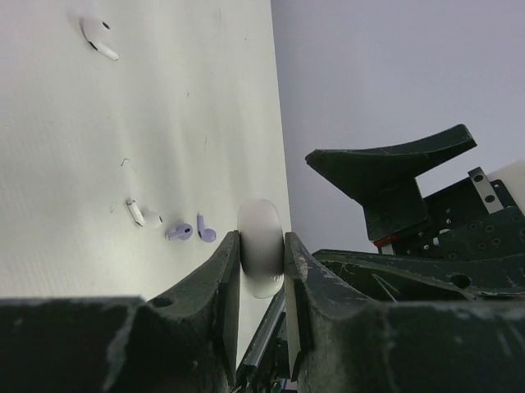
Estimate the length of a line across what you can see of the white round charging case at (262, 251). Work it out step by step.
Actual span ≈ 4.6 cm
Opposite edges: (257, 200), (267, 296)
Span in the image = √((267 − 257)² + (296 − 200)²) = 97 px
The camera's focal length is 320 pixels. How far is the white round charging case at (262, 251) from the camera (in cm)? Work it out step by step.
Depth = focal length × actual span / span in the image = 320 × 4.6 / 97 = 15.2 cm
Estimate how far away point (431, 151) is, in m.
0.235
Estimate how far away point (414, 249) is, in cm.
24.4
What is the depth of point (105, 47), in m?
0.223
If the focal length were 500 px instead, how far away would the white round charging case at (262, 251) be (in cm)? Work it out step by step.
Depth = focal length × actual span / span in the image = 500 × 4.6 / 97 = 23.7 cm
